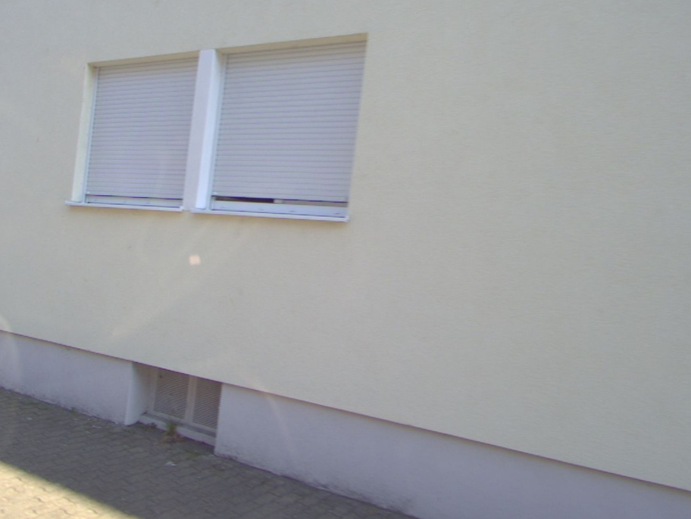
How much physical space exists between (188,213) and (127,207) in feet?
2.96

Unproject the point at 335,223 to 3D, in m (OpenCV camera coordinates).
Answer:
(-0.08, -0.24, 4.18)

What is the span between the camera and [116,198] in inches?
209

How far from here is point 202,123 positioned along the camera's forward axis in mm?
4808

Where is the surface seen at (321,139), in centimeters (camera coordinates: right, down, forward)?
(-19, -86, 445)

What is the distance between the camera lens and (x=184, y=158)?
5.00 metres

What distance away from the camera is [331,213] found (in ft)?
14.4

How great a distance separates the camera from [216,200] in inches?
191

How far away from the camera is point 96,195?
17.9 feet

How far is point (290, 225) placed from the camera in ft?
14.4

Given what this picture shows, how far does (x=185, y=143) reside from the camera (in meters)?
5.00

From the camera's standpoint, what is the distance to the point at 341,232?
13.7 ft

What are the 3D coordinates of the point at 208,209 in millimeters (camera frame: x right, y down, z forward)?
(-1148, -399, 4849)
